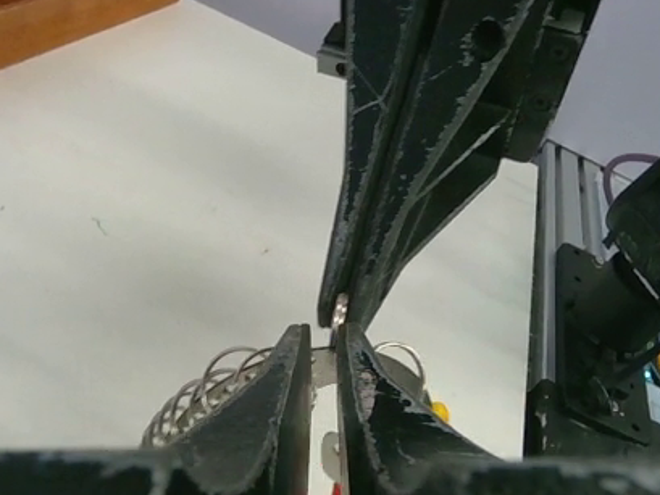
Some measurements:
**Say how far pixel x=63, y=437 is from pixel x=636, y=58. In m, please. Roughly is fine.**
about 0.65 meters

**Pixel x=362, y=29 — depth, in m? Roughly is fine.**
about 0.15 meters

**Give me the range from the camera to pixel x=380, y=279. In m, please. Roughly is fine.**
about 0.16 meters

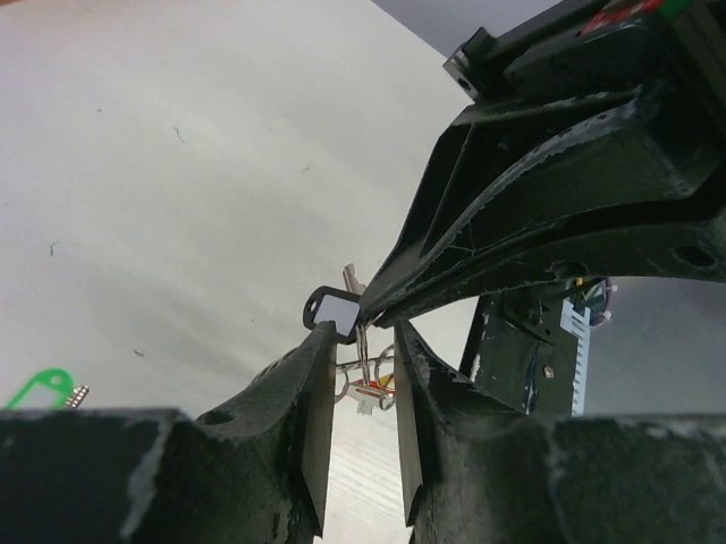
**Say how far pixel x=338, y=232 is from pixel x=435, y=234. In m, please. Roughly is fine.**
about 0.25 meters

**Pixel x=323, y=222 — depth, in m? Roughly is fine.**
about 0.39 meters

**Give me the range from the camera to pixel x=338, y=232. In m, please. Roughly is fine.**
about 0.39 meters

